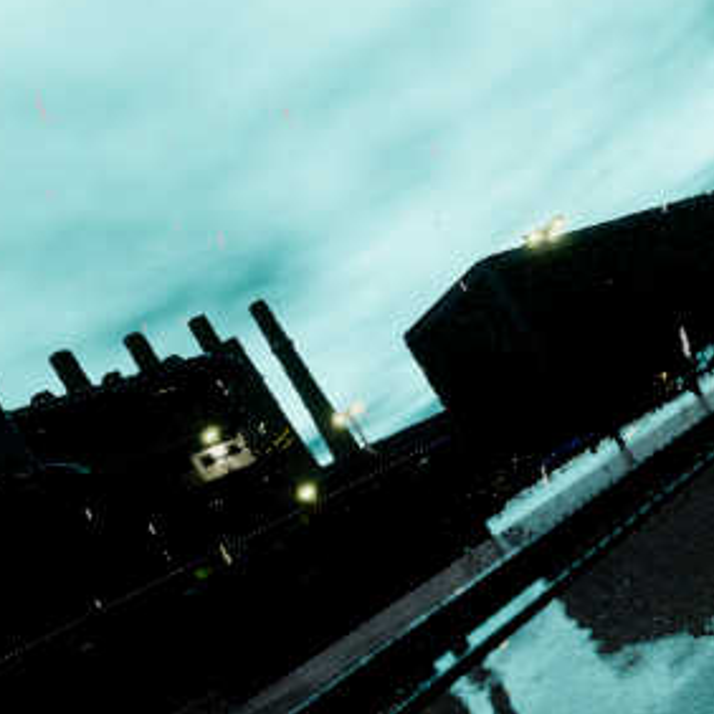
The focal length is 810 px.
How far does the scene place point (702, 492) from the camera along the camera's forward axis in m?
4.55

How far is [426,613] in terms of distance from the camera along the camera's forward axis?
14.1ft

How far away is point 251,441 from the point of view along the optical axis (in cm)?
4581

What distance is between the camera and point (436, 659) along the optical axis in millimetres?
4070

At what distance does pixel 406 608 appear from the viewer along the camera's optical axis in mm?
5856

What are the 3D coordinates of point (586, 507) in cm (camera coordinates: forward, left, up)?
(514, -152, -101)

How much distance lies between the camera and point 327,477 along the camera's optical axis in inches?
1476

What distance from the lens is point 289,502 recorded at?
3596cm

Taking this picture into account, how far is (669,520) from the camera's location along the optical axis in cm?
431

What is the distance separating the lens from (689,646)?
2.07 metres
